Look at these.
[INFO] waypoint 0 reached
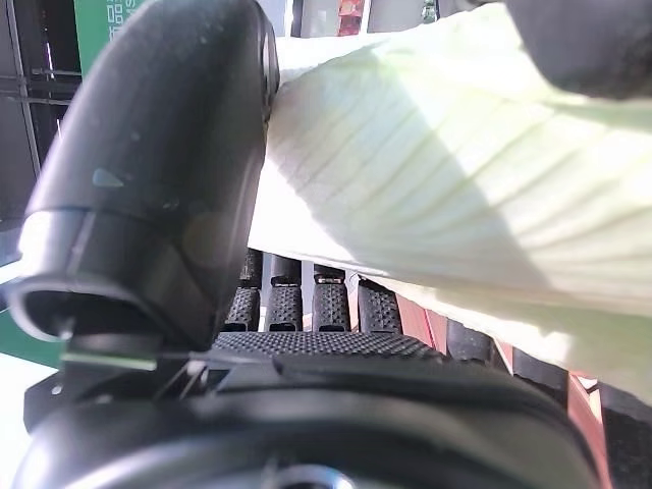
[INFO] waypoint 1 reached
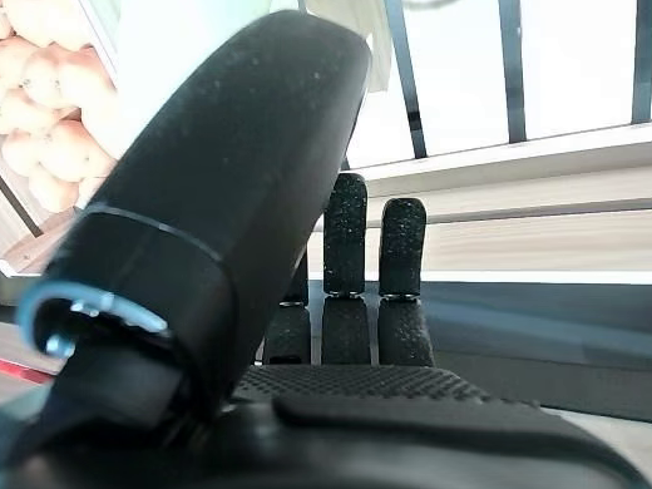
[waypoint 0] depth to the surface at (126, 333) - 5.2 cm.
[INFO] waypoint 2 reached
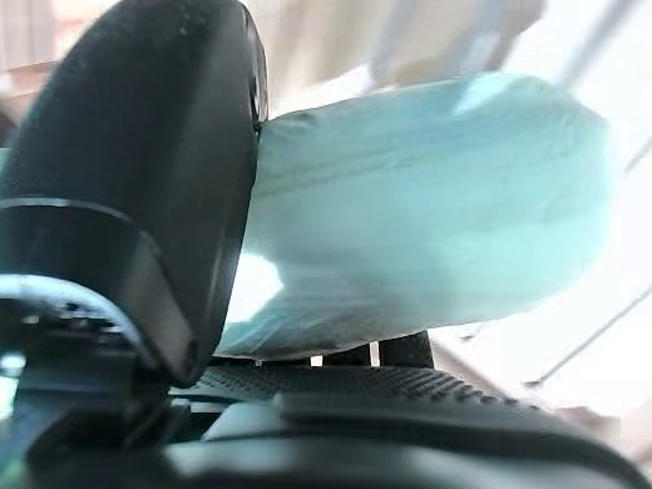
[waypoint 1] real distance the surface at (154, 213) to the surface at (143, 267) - 0.9 cm.
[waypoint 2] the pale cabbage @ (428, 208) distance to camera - 8.9 cm.
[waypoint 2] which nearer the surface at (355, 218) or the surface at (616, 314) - The surface at (355, 218).
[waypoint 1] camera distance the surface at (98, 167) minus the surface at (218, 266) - 39.2 cm.
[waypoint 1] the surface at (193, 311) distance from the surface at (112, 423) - 1.8 cm.
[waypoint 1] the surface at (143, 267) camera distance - 5.0 cm.
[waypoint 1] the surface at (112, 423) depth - 4.8 cm.
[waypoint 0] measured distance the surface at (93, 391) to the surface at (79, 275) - 1.9 cm.
